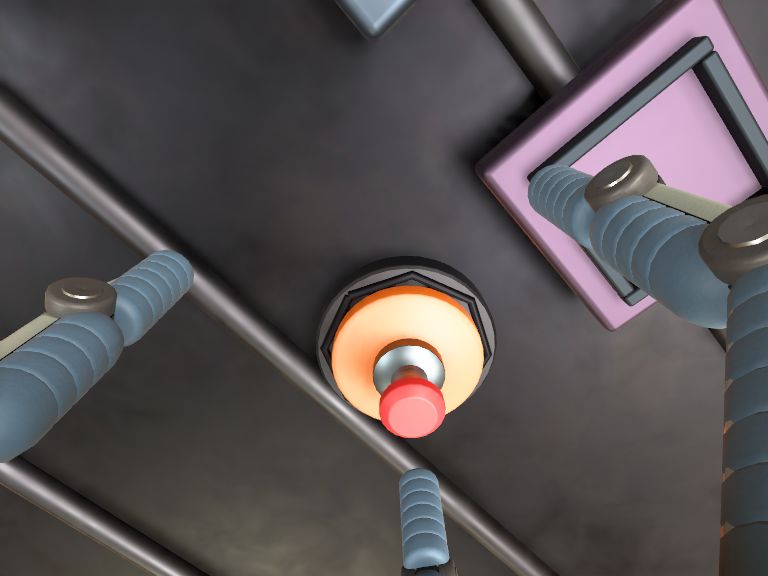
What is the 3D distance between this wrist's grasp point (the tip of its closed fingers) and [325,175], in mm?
148

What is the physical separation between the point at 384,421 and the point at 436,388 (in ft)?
0.109

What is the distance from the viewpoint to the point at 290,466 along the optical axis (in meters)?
0.376

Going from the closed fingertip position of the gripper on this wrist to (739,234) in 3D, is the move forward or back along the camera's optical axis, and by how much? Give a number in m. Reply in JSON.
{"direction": "back", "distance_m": 0.099}

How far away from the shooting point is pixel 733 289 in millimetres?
66

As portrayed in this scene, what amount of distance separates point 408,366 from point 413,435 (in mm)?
40

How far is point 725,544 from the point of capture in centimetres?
4.6

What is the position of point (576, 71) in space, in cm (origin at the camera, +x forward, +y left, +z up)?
(25.2, -10.2, 11.5)

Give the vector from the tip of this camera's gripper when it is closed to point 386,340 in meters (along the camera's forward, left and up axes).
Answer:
(0.120, -0.003, -0.018)

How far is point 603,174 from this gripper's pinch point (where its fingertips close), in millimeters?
87

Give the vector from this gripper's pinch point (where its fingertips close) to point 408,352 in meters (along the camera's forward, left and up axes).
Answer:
(0.110, -0.016, -0.024)

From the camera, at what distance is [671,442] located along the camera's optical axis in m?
0.369

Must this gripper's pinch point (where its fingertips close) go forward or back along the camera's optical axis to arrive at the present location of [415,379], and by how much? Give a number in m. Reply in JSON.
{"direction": "forward", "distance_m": 0.086}

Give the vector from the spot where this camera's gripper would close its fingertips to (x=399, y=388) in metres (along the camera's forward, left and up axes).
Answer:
(0.082, -0.010, -0.039)

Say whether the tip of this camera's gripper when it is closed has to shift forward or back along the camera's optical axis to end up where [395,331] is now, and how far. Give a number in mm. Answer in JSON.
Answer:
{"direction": "forward", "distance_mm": 118}

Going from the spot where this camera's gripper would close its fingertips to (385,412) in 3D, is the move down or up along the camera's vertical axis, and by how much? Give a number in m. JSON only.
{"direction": "down", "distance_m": 0.052}

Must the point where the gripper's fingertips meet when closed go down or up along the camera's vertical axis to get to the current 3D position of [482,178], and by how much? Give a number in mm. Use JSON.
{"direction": "up", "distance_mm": 71}

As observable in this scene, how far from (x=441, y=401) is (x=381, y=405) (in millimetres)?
32

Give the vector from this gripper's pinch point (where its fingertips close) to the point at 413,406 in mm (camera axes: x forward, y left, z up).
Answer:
(82, -17, -48)

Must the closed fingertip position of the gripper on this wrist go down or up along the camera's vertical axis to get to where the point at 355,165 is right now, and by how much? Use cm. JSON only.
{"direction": "up", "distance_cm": 8.7}
